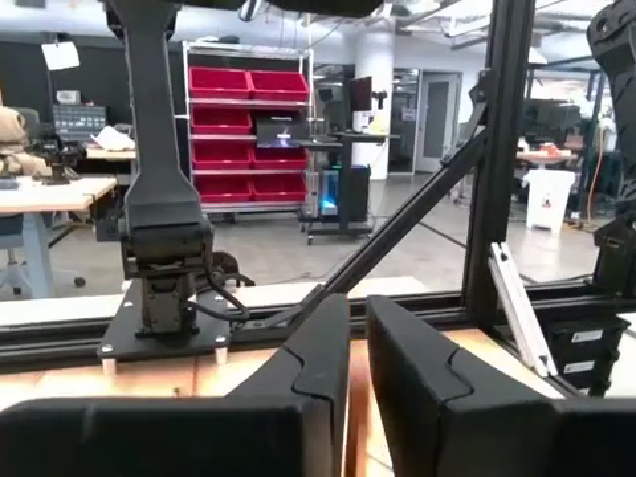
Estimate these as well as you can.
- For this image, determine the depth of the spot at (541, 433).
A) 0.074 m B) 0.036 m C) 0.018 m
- B)
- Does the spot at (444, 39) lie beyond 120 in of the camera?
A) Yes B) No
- A)
